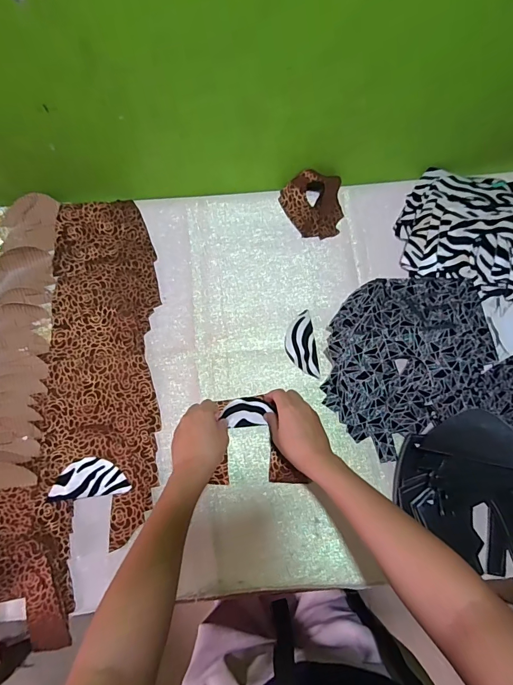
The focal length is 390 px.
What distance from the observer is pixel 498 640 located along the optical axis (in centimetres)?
27.7

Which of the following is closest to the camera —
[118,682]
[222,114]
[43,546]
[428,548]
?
[118,682]

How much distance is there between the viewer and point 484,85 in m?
0.560

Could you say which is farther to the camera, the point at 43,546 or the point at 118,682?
the point at 43,546

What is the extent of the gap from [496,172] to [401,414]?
1.479 feet

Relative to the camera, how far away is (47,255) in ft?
2.031

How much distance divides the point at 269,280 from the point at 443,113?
0.340 meters

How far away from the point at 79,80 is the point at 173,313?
11.91 inches

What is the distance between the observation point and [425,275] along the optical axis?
614 millimetres

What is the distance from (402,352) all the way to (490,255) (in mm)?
209

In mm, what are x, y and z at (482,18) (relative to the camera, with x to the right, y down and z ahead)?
(263, -376, 493)

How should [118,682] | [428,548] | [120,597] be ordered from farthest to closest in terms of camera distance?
[428,548] → [120,597] → [118,682]

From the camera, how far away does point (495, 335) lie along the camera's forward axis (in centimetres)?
58.9

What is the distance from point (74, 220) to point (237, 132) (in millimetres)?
292

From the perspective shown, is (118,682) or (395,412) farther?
(395,412)

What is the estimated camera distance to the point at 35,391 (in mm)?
547

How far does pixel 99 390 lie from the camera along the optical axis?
553 mm

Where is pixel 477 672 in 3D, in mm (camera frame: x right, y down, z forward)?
(164, 246, 278)

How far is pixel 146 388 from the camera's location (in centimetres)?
55.9

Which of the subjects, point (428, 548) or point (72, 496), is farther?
point (72, 496)

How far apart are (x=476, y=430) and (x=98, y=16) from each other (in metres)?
0.637

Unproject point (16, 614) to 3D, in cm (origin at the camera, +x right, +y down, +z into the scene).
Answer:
(-30.5, 34.8, 46.3)

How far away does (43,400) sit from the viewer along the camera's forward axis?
0.544 meters
